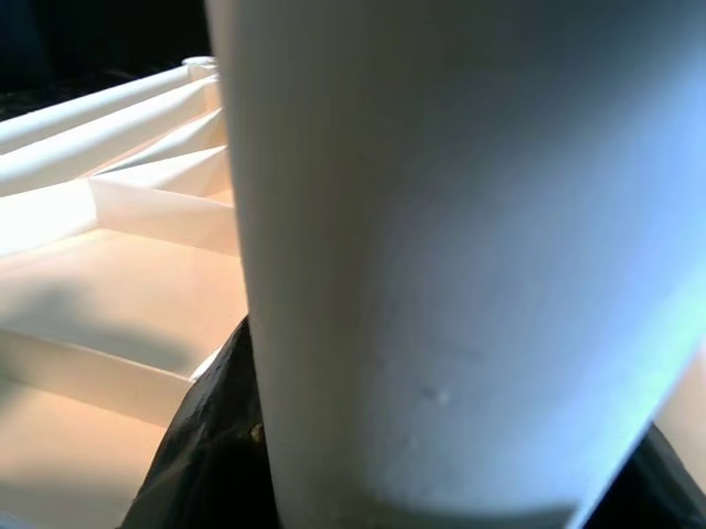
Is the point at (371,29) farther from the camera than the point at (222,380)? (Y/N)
N.

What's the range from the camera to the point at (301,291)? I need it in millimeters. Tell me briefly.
56 mm, roughly.

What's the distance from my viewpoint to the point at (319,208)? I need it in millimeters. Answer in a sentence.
I'd estimate 51 mm.

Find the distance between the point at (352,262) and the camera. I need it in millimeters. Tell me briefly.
52 mm from the camera.

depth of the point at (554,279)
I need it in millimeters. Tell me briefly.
Estimated at 51 mm.

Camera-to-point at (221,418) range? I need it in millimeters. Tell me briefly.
Around 61 mm.

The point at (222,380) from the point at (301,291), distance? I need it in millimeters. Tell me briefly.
Around 20 mm, point to point.

